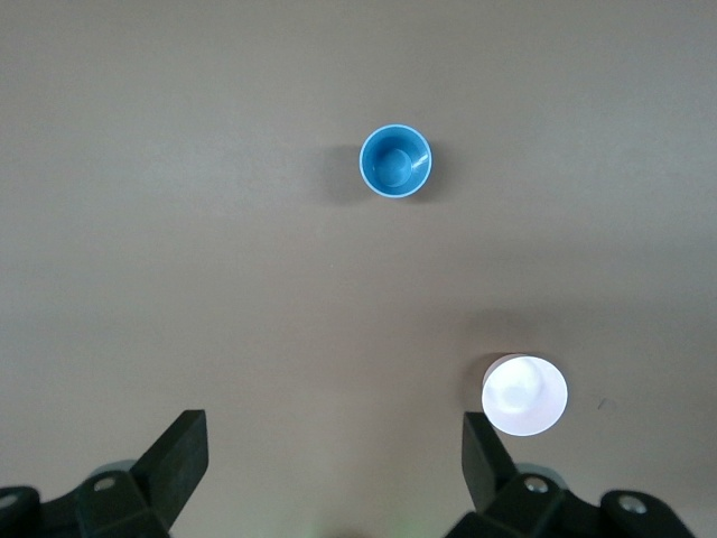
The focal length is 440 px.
### Please tell me the depth of pixel (x=487, y=369) as seen from the camera.
A) 1121 millimeters
B) 1953 millimeters
C) 370 millimeters
D) 644 millimeters
D) 644 millimeters

### Please tell me the depth of pixel (x=404, y=193) as seen from the camera.
A) 251 millimeters
B) 538 millimeters
C) 117 millimeters
B) 538 millimeters

### Please tell me the depth of pixel (x=553, y=262) as seen from the camera.
A) 616 millimeters
B) 915 millimeters
A) 616 millimeters

